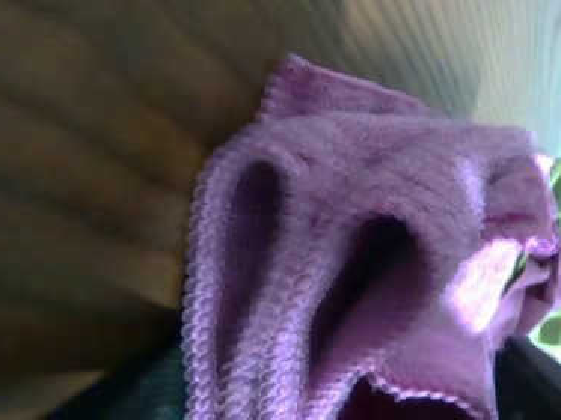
The purple cloth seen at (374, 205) — how much sideways and how much up or down to line up, in inches? right 0.3 and up 1.2
